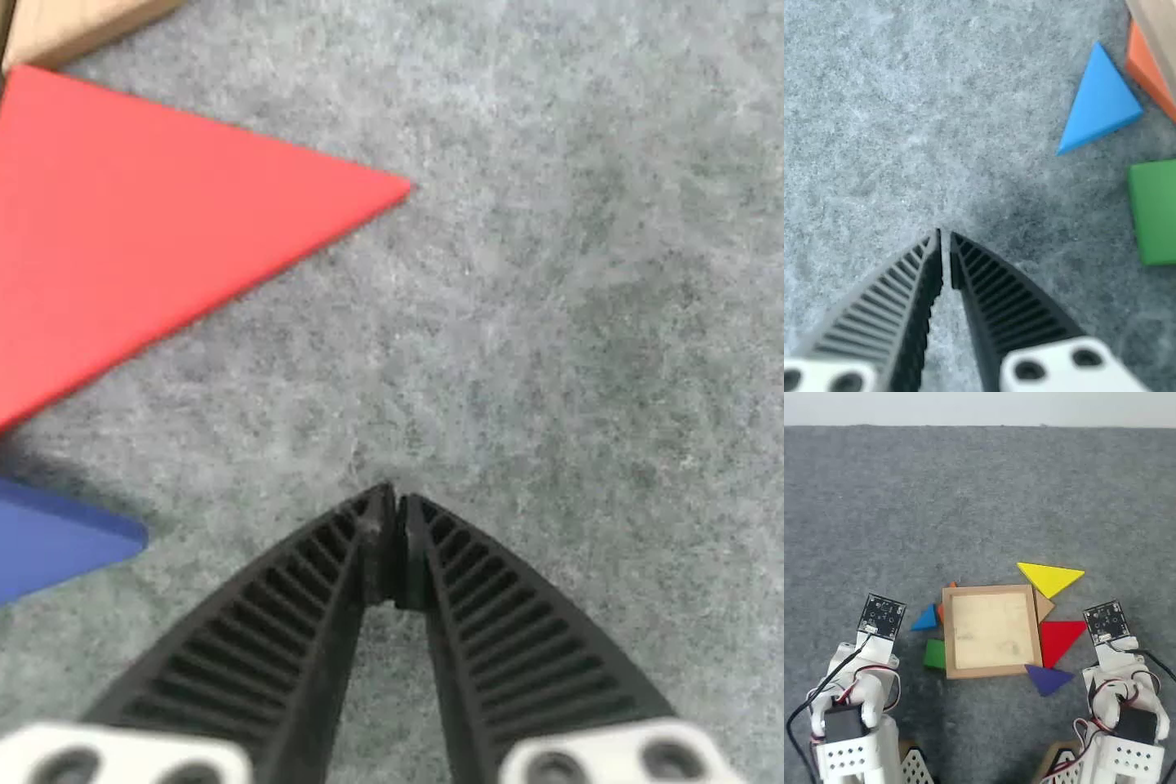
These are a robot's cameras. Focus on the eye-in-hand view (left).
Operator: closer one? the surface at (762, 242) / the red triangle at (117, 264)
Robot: Looks like the red triangle at (117, 264).
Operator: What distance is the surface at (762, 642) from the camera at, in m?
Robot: Its depth is about 0.161 m.
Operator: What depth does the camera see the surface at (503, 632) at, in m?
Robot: Depth: 0.093 m.
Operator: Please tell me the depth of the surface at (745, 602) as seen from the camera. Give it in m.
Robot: Roughly 0.162 m.
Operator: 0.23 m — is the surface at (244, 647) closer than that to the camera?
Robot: Yes
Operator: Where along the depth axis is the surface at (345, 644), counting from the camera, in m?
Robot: 0.107 m.
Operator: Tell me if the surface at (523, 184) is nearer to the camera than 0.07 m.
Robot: No
